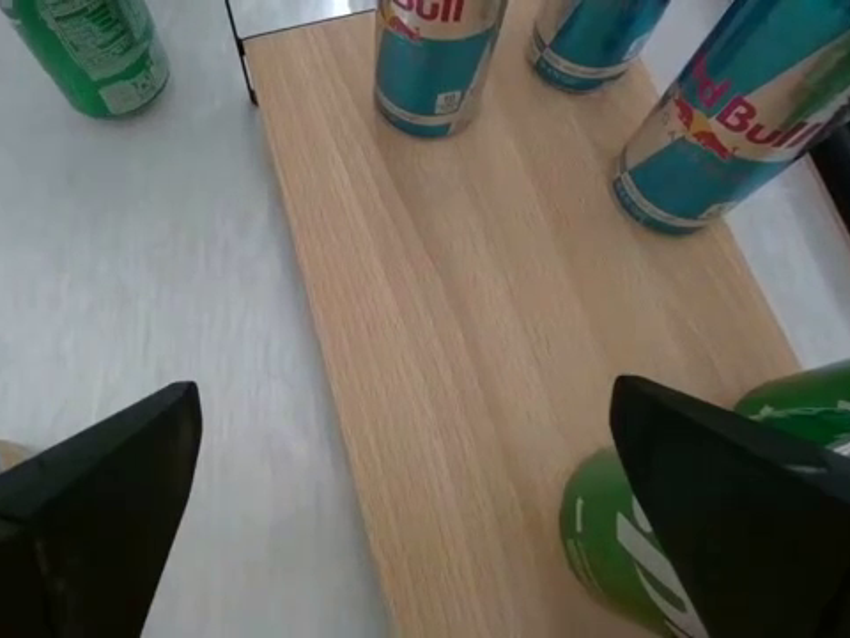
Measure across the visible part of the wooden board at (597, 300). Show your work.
Actual size ≈ 19.3 cm
Edges: (326, 369), (745, 263)
Size in pixels = sqrt((745 - 326)^2 + (369 - 263)^2) = 432 px
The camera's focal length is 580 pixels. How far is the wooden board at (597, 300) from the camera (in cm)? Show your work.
Distance = focal length * actual size / size in pixels = 580 * 19.3 / 432 = 25.9 cm
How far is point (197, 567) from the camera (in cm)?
26.5
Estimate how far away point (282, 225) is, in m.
0.318
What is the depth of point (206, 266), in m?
0.311
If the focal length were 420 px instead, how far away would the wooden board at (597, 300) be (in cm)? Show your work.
Distance = focal length * actual size / size in pixels = 420 * 19.3 / 432 = 18.8 cm
